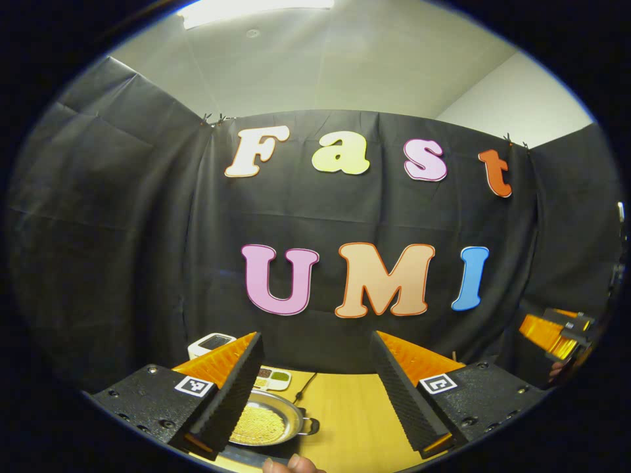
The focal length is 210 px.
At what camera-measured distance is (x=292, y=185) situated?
0.81m

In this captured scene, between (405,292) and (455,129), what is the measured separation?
0.90m

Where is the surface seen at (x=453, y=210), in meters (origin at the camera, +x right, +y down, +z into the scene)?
(0.520, -0.113, 0.662)

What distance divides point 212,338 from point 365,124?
4.047ft

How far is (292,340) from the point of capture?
0.72 metres

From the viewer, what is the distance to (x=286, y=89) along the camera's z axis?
4.583 ft

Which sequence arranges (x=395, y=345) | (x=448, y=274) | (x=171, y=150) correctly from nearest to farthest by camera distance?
1. (x=395, y=345)
2. (x=448, y=274)
3. (x=171, y=150)

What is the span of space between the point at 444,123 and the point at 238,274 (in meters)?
1.25

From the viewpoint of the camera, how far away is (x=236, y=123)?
97.9 cm

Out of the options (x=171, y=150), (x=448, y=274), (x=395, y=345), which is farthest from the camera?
(x=171, y=150)

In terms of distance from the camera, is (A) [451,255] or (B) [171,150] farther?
(B) [171,150]

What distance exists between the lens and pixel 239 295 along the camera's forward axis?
77.5 cm

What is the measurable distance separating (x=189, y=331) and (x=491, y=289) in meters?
1.32

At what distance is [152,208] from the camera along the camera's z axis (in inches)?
25.91

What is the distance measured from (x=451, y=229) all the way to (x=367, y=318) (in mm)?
479

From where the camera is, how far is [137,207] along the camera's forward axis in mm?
578

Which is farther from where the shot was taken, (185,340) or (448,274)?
(185,340)

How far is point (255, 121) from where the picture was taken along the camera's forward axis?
3.127 ft

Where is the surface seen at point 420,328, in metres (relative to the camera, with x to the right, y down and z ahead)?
(0.406, 0.401, 0.662)

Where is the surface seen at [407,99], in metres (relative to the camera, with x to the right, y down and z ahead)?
(0.829, -1.408, 1.375)

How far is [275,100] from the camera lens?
1.43 meters

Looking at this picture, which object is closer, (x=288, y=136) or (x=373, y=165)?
(x=373, y=165)

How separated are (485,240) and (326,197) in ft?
2.13
